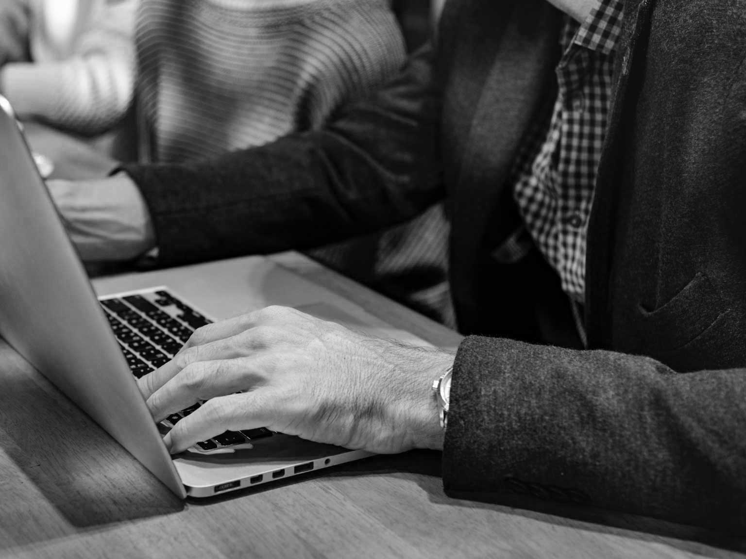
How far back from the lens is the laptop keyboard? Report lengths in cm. 92.4
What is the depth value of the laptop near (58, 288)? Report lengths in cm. 74.6
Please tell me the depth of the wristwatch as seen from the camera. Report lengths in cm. 80.5
